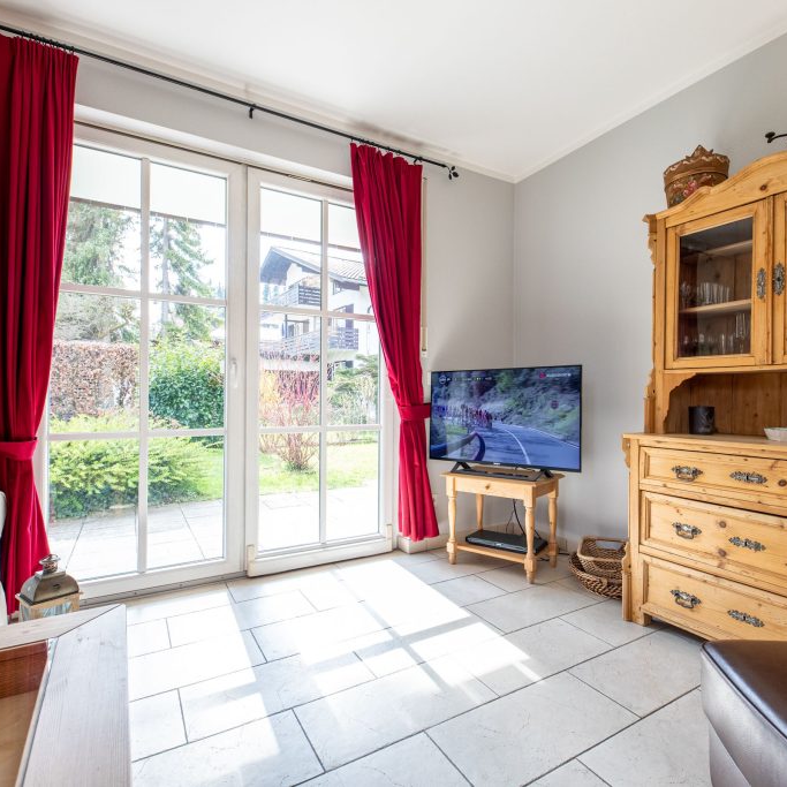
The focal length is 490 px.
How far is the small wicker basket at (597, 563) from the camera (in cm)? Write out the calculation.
Edges: (598, 537), (598, 594)
True span ≈ 29.9 cm
Apparent span = 594 − 537 = 57 px
Distance from the camera = focal length × true span ÷ apparent span = 490 × 29.9 ÷ 57 = 257.0 cm
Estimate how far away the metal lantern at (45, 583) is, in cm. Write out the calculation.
Edges: (49, 554), (49, 616)
True span ≈ 17.1 cm
Apparent span = 616 − 554 = 62 px
Distance from the camera = focal length × true span ÷ apparent span = 490 × 17.1 ÷ 62 = 135.1 cm
